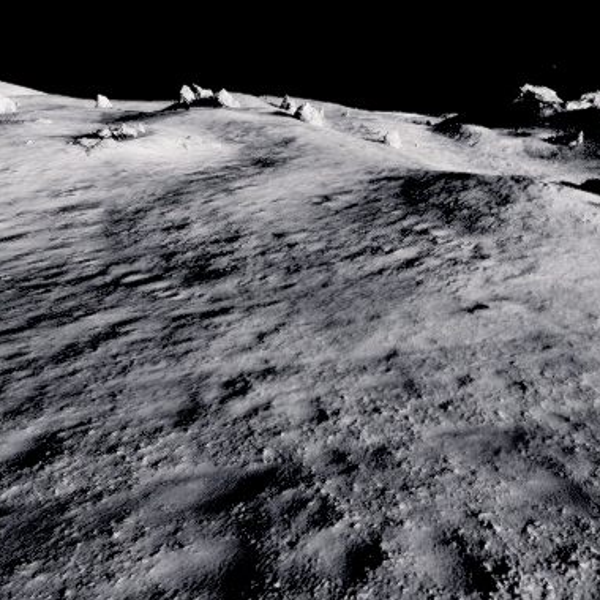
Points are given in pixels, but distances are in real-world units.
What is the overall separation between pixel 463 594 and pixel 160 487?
12.4 ft

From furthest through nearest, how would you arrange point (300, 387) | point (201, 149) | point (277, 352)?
point (201, 149) > point (277, 352) > point (300, 387)

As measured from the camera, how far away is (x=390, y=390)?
9.16 meters

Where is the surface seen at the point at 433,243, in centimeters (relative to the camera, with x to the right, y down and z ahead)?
(566, -227, 2143)

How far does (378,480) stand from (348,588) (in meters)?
2.07

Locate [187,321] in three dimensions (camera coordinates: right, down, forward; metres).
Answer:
(-2.88, 0.62, 13.43)

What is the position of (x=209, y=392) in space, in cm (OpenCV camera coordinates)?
(-161, 169, 908)

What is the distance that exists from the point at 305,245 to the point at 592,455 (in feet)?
53.8

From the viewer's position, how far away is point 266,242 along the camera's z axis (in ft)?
74.4

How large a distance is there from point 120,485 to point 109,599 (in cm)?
224

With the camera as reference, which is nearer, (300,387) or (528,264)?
(300,387)

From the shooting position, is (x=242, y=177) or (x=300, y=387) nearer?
(x=300, y=387)

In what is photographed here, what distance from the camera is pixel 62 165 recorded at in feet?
120

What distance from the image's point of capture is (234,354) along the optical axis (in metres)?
11.0

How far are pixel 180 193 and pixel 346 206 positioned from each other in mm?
10467

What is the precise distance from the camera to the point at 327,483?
602 centimetres

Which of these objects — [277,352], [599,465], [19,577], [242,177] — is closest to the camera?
[19,577]

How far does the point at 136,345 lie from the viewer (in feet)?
38.2

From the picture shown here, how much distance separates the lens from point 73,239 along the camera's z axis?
23.5 m

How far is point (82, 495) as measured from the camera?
5.97 m

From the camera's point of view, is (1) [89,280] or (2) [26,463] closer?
(2) [26,463]

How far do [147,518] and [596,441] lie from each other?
6.40m

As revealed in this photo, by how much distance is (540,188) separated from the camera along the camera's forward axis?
30.0m
